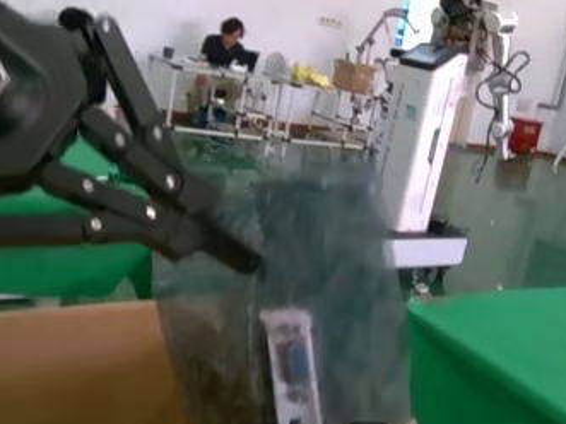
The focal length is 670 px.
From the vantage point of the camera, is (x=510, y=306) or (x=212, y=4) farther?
(x=212, y=4)

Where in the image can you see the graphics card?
[288, 397]

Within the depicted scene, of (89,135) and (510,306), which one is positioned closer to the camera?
(89,135)

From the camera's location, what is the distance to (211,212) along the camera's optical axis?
289mm

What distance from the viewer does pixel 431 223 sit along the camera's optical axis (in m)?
3.546

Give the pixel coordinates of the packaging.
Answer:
[277, 329]

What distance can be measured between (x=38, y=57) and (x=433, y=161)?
3157 mm

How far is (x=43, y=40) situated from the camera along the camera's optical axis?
27.6 cm

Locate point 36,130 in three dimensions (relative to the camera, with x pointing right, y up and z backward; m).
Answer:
(-0.096, 0.032, -0.269)

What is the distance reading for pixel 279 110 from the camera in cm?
609.7

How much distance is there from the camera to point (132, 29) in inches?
231.11

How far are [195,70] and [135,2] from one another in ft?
2.668

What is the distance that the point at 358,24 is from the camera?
22.037 feet

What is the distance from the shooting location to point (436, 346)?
1119 mm

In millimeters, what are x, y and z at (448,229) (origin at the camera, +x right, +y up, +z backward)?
(882, -95, -3516)

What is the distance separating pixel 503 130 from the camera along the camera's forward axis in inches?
130.37

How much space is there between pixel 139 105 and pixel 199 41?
19.855 feet

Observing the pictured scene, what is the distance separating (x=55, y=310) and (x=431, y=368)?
2.468 feet

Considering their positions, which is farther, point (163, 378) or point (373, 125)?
point (373, 125)
